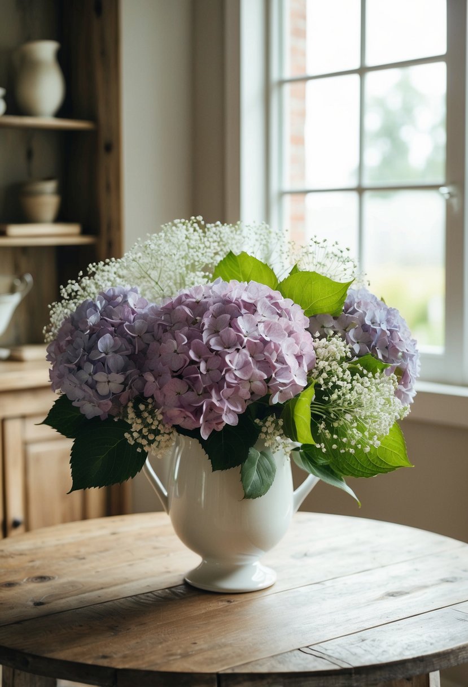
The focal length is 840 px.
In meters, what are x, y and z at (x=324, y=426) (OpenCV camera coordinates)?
(0.13, 0.12, 1.24)

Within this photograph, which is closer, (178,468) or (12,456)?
(178,468)

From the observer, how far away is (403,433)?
7.96ft

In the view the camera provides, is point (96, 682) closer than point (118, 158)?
Yes

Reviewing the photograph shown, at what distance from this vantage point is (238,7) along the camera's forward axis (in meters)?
2.83

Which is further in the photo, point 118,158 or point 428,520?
point 118,158

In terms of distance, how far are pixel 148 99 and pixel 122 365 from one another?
1923mm

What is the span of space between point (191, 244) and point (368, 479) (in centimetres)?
137

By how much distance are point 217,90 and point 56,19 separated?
0.66 meters

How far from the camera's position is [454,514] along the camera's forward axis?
2305 mm

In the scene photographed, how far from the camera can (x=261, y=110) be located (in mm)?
2926

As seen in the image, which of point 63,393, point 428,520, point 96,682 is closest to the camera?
point 96,682

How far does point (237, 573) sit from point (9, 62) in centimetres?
221

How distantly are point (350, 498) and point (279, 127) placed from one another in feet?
4.25

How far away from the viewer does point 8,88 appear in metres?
2.94

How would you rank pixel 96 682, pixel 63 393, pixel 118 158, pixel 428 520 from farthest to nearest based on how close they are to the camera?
1. pixel 118 158
2. pixel 428 520
3. pixel 63 393
4. pixel 96 682

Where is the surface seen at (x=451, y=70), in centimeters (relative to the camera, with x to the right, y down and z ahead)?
(61, -77, 237)

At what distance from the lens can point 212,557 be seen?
1.35m

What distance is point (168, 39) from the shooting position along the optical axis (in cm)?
295

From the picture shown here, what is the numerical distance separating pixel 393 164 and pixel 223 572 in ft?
5.38

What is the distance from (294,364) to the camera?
1.17 meters

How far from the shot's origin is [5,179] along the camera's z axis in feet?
9.74

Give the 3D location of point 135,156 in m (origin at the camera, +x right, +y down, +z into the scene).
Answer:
(-0.34, -0.65, 2.90)
